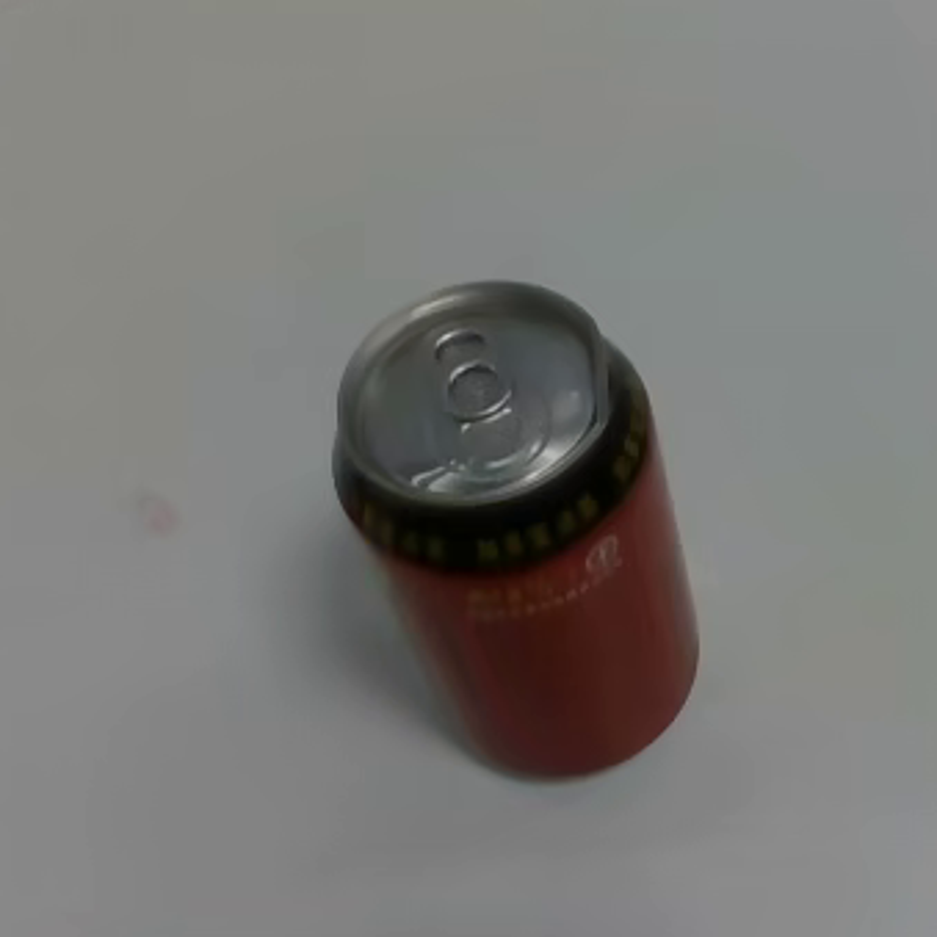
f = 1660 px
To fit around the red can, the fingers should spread 5.2 cm.
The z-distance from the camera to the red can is 27.5 cm.
